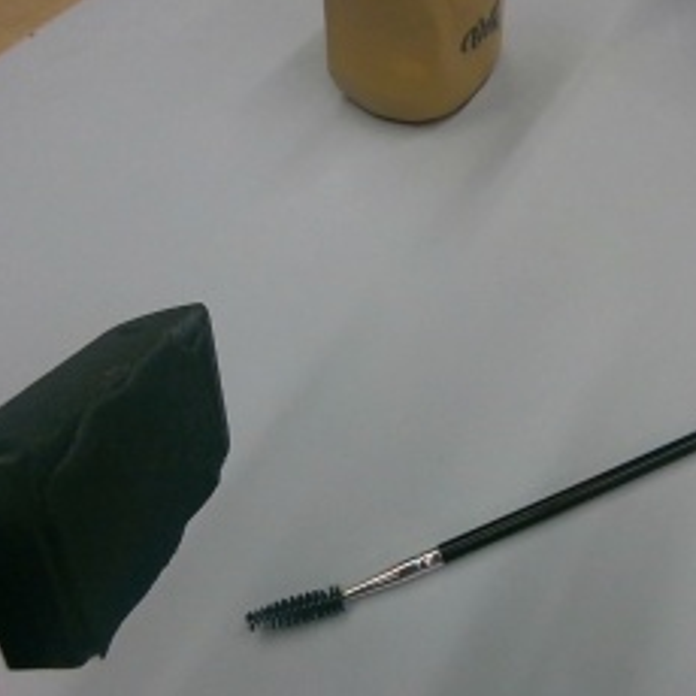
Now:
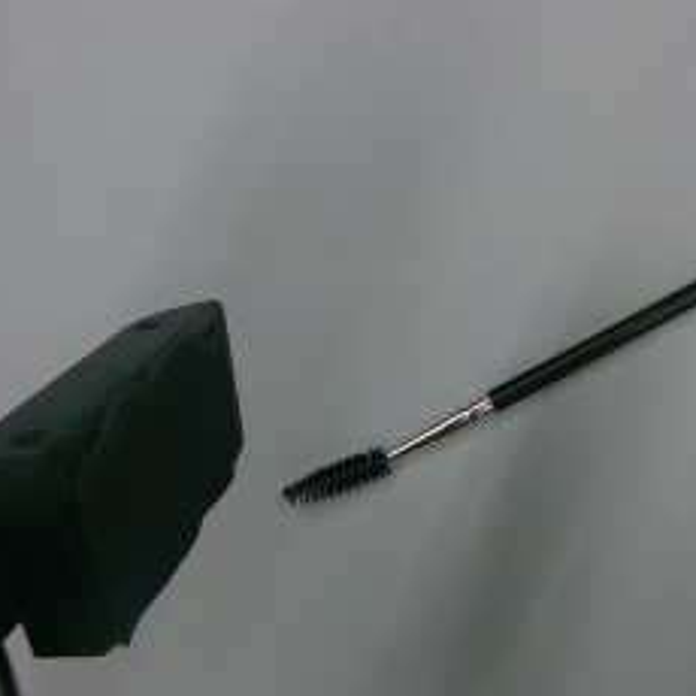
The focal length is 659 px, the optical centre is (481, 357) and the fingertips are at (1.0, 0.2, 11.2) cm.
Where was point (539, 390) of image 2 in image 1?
[486, 545]
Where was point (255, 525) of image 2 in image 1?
[215, 646]
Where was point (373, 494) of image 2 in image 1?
[329, 629]
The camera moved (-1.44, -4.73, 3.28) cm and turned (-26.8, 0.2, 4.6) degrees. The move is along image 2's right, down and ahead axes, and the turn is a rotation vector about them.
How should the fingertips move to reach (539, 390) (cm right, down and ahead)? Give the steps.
Same point in image 1: (486, 545)
Lens distortion: small
Without the rotation = (486, 545) rotated by (26.8, -0.2, -4.6) degrees = (486, 230)
Parallax in y = 230 - 390 = -160 px
Pixels from centre = 230 - 357 = -127 px
Depth = (focal length × move down - pixels from centre × move ahead) / parallax = (659 × (-4.73) - (-127) × 3.28) / (-160) = (-3117.07 - (-416.56)) / (-160) = -2700.51 / (-160) = 16.9 cm
Right of the camera = (x - centre x) × depth / focal length = (539 - 481) × 16.9 / 659 = 1.5 cm
Down from the camera = (y - centre y) × depth / focal length = (390 - 357) × 16.9 / 659 = 0.8 cm
From the fingertips = (right, down, depth) - fingertips = (1.5, 0.8, 16.9) - (1.0, 0.2, 11.2) = (0.5, 0.6, 5.7) cm
Between the fingers? no
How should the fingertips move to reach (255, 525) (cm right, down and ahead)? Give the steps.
Same point in image 1: (215, 646)
Lens distortion: small
Without the rotation = (215, 646) rotated by (26.8, -0.2, -4.6) degrees = (246, 340)
Parallax in y = 340 - 525 = -185 px
Pixels from centre = 340 - 357 = -17 px
Depth = (focal length × move down - pixels from centre × move ahead) / parallax = (659 × (-4.73) - (-17) × 3.28) / (-185) = (-3117.07 - (-55.76)) / (-185) = -3061.31 / (-185) = 16.5 cm
Right of the camera = (x - centre x) × depth / focal length = (255 - 481) × 16.5 / 659 = -5.7 cm
Down from the camera = (y - centre y) × depth / focal length = (525 - 357) × 16.5 / 659 = 4.2 cm
From the fingertips = (right, down, depth) - fingertips = (-5.7, 4.2, 16.5) - (1.0, 0.2, 11.2) = (-6.7, 4.0, 5.3) cm
Between the fingers? no
